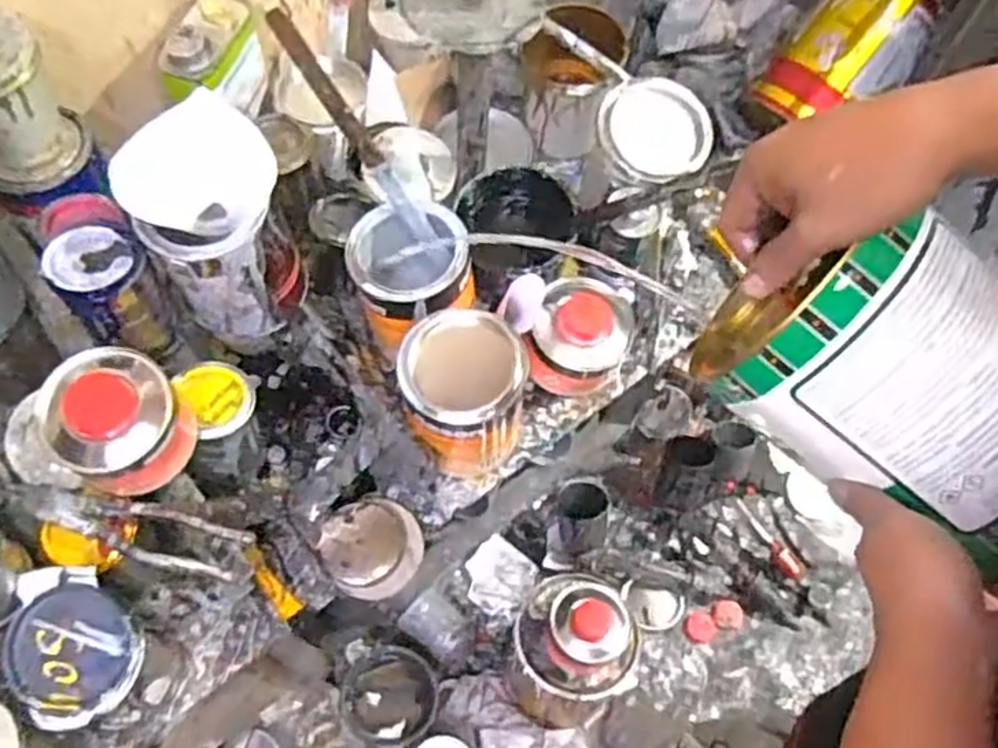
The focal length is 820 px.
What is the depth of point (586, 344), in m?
0.781
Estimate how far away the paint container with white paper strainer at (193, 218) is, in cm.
67.4
